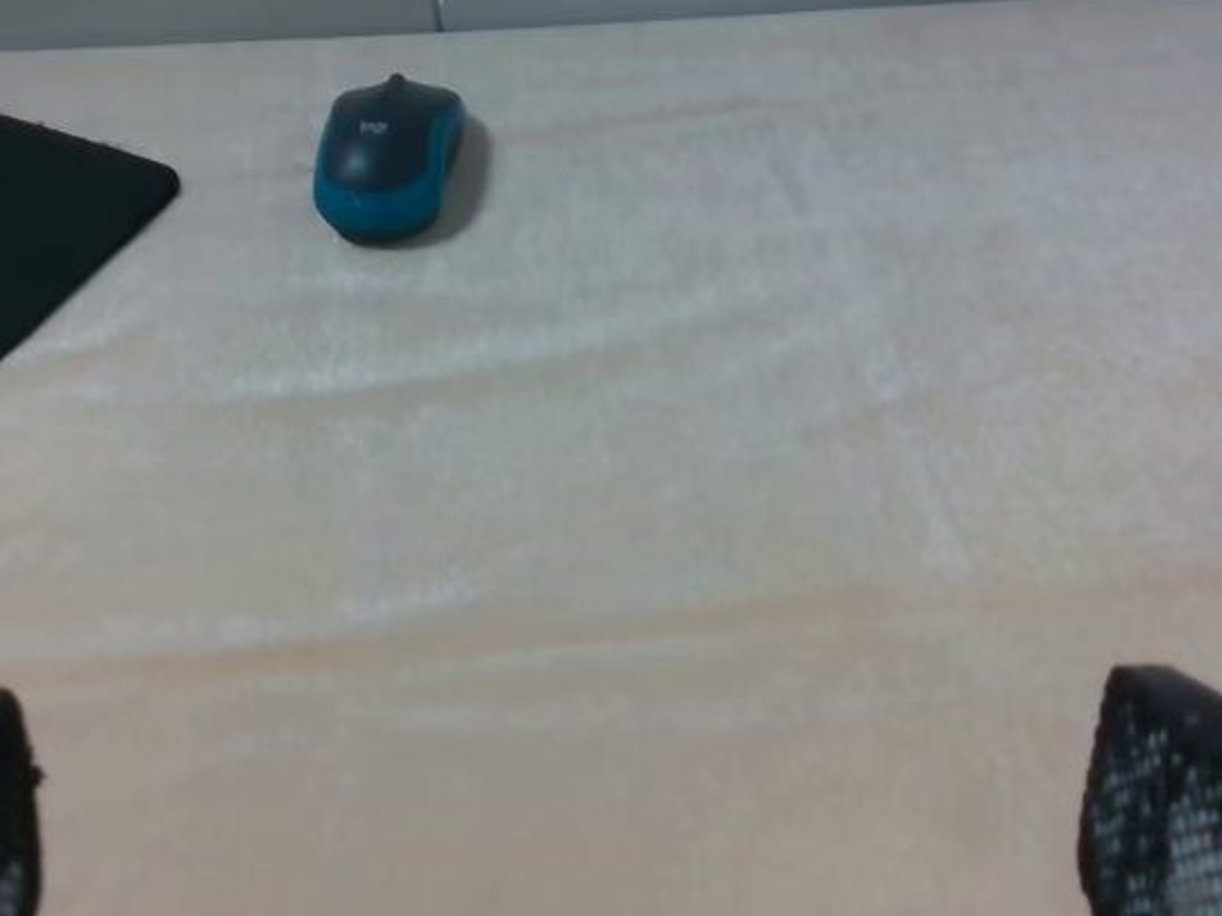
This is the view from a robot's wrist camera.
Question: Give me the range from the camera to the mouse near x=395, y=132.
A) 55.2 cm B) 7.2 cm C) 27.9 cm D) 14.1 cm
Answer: A) 55.2 cm

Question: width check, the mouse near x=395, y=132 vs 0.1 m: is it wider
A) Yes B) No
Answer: B) No

